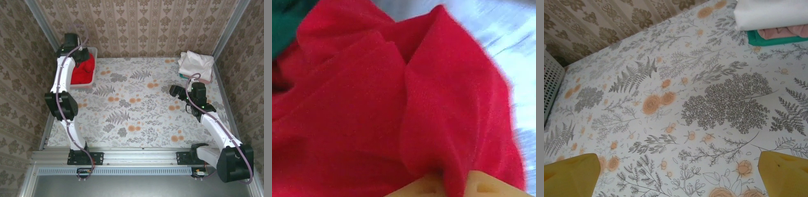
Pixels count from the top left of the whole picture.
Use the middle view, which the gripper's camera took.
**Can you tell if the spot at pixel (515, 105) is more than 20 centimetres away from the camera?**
Yes

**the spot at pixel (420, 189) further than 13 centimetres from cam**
No

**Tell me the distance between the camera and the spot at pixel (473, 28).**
37.2 centimetres

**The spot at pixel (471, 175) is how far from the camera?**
8.8 centimetres

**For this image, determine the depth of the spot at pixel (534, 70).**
36.6 centimetres

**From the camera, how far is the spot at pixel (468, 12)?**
37.6 centimetres

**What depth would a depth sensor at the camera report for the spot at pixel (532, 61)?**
36.8 centimetres

